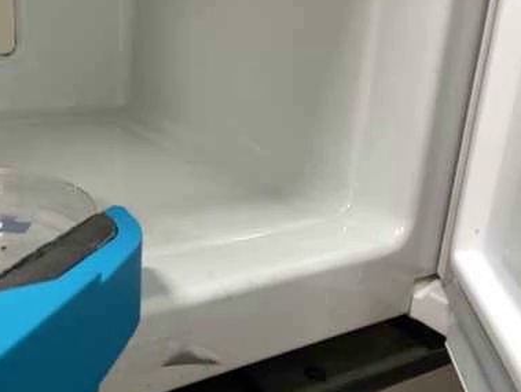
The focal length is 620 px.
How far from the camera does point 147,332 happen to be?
18.7 cm

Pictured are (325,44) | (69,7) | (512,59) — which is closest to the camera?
(512,59)

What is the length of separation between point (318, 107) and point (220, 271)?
4.04 inches

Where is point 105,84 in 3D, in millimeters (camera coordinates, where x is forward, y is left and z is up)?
(417, 107, 77)

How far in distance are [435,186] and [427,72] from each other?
45 millimetres

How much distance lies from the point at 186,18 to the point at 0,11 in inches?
4.62

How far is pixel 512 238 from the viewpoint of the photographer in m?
0.203

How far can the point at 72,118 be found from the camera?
39.6 centimetres

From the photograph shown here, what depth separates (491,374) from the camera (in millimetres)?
194

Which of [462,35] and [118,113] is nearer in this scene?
[462,35]

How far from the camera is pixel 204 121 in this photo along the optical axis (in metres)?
0.356

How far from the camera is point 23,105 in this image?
393 millimetres

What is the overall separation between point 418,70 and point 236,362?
4.95 inches

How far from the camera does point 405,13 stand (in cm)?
23.9

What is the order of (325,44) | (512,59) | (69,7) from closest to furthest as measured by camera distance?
(512,59) < (325,44) < (69,7)

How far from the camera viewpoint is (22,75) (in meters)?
0.385

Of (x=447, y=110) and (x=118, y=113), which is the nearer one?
(x=447, y=110)

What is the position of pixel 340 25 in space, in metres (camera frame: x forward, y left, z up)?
(0.265, -0.034, 0.072)

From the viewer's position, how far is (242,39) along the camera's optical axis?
318 millimetres

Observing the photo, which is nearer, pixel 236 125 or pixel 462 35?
pixel 462 35

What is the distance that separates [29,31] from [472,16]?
0.272 m

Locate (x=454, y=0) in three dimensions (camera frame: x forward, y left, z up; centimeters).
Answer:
(22.5, -6.8, 6.9)
